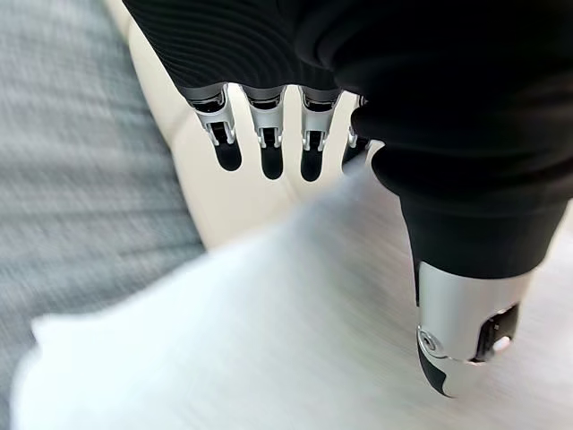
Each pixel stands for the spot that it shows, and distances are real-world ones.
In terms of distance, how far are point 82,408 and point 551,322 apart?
27.7 centimetres

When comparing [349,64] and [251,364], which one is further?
[251,364]

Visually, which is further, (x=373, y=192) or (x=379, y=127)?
(x=373, y=192)

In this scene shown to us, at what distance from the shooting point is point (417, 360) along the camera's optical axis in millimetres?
138

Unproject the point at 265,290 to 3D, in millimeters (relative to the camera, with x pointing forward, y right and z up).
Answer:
(163, -16, -35)

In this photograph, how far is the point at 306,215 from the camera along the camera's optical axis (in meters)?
0.170

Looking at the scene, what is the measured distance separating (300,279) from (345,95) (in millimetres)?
158

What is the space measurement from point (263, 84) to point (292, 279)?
0.336 feet

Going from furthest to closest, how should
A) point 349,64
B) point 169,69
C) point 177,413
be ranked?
point 177,413, point 169,69, point 349,64

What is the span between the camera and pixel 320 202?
16.9 centimetres

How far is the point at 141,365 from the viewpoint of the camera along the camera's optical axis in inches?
7.04

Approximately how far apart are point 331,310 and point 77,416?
179mm

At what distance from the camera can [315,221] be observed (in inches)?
6.51

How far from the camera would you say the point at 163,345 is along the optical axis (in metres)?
0.178

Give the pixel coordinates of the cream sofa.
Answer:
(192, 176)

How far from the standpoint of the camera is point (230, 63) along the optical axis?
8.2 cm

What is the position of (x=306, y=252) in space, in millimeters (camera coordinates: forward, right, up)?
(162, 8, -12)

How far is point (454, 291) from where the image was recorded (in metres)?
0.066
